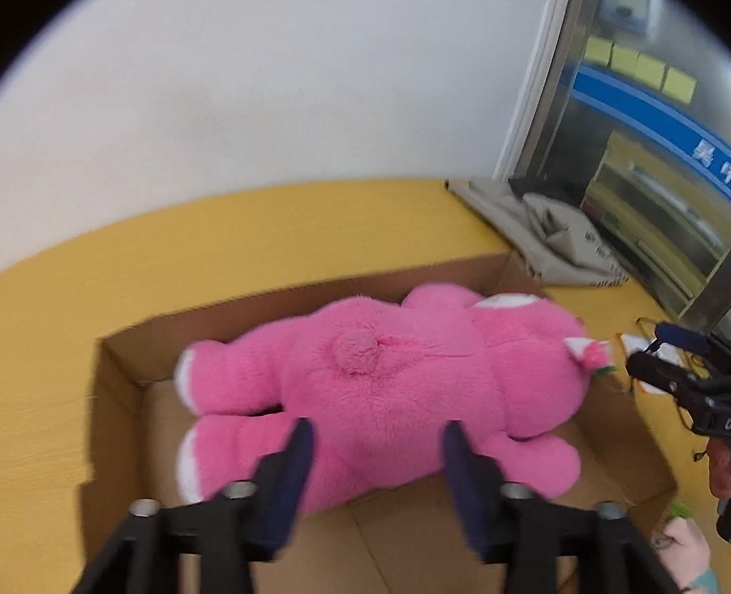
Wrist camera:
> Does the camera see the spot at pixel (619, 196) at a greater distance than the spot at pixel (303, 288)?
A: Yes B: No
A
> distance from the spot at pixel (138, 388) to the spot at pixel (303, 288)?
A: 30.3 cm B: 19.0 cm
B
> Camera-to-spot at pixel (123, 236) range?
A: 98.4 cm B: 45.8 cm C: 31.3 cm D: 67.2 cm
B
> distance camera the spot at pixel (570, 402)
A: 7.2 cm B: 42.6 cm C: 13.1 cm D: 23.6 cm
D
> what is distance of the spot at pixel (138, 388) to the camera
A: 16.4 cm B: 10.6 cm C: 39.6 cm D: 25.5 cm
D
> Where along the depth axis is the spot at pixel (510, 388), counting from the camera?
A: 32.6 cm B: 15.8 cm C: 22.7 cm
C
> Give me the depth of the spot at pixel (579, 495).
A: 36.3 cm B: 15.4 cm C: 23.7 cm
C
